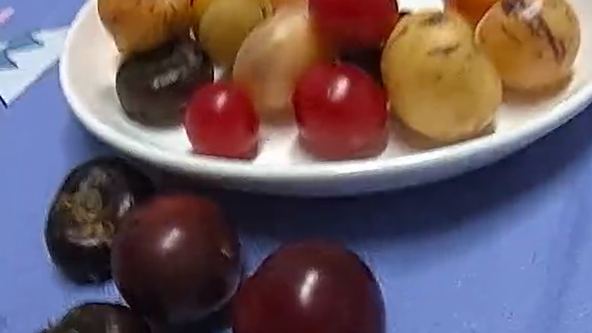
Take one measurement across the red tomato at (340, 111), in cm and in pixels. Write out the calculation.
Actual size ≈ 3.3 cm
Endpoints: (294, 111), (387, 111)
Apparent size = 387 − 294 = 93 px
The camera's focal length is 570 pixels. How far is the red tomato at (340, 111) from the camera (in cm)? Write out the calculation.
Distance = focal length × actual size ÷ apparent size = 570 × 3.3 ÷ 93 = 20.2 cm
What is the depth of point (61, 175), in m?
0.223
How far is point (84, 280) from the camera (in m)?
0.183
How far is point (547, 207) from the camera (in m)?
0.194
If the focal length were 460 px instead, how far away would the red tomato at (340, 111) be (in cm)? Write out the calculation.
Distance = focal length × actual size ÷ apparent size = 460 × 3.3 ÷ 93 = 16.3 cm
